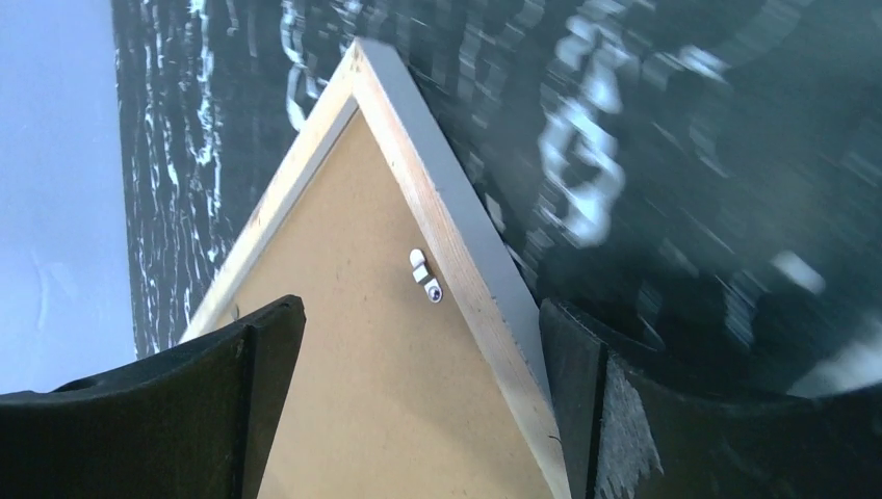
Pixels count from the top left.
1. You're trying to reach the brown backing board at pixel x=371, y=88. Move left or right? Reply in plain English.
Going by the photo, left.
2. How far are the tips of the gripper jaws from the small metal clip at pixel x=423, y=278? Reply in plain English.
Roughly 0.04 meters.
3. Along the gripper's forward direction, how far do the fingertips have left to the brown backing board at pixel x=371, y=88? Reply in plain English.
Around 0.08 meters to go.
